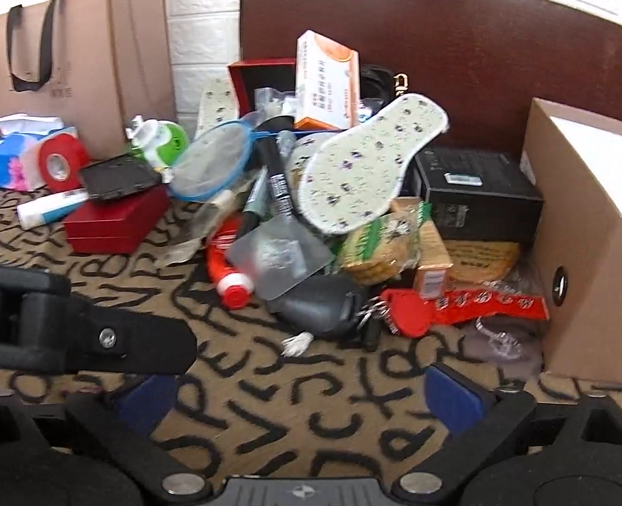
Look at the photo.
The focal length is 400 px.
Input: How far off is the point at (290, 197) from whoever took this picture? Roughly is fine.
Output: 0.30 meters
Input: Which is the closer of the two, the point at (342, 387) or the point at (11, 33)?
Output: The point at (342, 387)
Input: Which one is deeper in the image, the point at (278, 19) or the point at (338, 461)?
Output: The point at (278, 19)
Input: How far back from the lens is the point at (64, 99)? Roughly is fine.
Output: 0.45 meters
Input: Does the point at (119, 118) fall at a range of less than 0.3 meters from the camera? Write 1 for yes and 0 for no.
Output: 0
